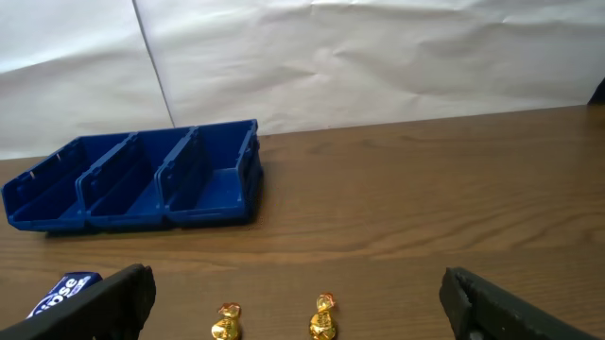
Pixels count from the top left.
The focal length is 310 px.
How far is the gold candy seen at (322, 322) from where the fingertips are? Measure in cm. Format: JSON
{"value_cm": 18.1}
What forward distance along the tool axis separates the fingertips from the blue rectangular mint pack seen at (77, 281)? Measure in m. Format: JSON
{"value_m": 0.139}
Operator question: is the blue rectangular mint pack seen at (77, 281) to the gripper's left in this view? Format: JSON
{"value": true}
